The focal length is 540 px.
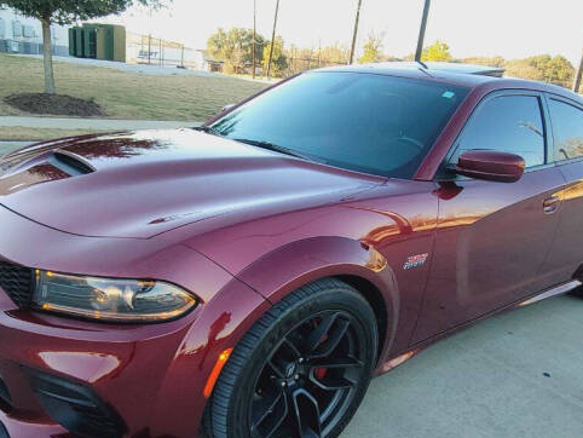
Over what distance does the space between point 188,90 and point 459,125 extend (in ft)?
63.4

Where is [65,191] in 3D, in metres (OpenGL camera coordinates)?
(-0.86, 0.10, -2.04)

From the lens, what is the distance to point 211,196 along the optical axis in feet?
6.71

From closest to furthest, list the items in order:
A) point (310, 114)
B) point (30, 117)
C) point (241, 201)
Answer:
1. point (241, 201)
2. point (310, 114)
3. point (30, 117)

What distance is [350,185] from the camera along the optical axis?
91.3 inches

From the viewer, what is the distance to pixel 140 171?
7.39 feet

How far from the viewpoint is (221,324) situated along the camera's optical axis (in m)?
1.70

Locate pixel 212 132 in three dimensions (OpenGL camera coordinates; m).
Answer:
(-0.47, 0.51, -3.17)

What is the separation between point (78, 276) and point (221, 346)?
0.50m

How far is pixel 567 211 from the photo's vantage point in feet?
10.9

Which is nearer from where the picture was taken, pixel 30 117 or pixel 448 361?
pixel 448 361

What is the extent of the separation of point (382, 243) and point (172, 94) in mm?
17011

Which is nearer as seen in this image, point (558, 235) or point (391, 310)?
point (391, 310)

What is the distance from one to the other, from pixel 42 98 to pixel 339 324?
1172 cm

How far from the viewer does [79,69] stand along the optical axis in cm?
2368

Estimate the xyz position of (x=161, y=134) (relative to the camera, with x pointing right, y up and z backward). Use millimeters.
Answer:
(-739, 477, -3054)

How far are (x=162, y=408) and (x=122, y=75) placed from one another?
78.8 feet

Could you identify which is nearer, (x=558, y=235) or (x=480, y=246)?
(x=480, y=246)

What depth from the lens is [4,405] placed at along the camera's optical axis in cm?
180

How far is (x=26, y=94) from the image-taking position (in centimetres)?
1208

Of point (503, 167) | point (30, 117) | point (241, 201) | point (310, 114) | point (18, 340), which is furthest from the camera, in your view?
point (30, 117)

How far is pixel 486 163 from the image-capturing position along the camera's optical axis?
2.40 meters

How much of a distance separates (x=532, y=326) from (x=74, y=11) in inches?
438
